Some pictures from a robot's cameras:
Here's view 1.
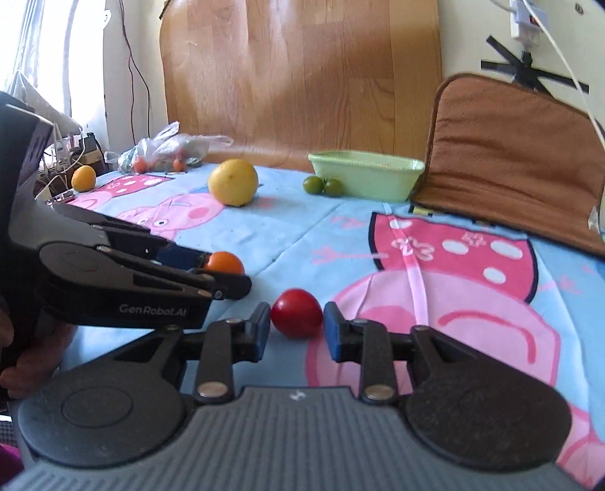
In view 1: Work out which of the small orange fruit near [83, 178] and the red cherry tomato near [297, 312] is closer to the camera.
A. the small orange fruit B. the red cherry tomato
B

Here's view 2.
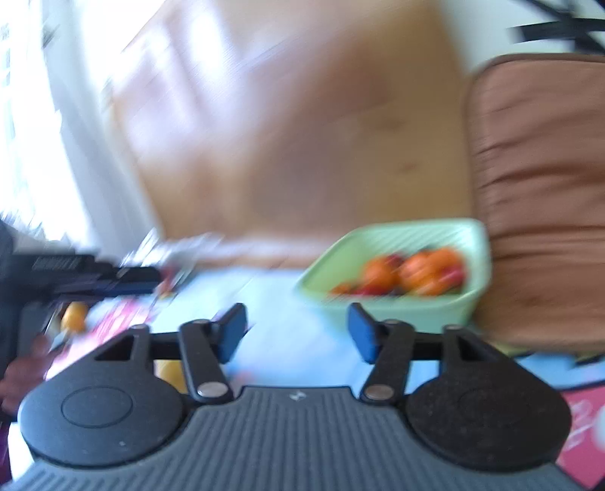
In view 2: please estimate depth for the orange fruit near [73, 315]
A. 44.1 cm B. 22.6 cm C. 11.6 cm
A

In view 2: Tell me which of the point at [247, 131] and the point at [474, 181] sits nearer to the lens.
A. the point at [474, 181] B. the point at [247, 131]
A

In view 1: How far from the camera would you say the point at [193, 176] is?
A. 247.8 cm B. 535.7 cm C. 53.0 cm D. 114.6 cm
C

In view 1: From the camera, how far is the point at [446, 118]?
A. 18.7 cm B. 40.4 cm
B

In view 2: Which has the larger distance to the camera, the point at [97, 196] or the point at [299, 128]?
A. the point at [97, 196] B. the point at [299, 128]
A

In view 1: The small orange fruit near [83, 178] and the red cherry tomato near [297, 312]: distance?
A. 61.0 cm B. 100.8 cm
A

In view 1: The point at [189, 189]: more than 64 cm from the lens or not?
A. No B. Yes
A

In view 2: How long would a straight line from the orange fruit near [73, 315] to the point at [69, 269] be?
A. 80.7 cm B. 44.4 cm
B

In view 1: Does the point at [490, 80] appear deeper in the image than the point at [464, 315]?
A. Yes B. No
A

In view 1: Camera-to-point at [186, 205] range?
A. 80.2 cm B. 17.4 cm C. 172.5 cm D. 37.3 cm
D

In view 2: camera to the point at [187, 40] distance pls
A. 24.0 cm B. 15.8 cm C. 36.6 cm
C

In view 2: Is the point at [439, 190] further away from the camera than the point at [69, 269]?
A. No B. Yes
B

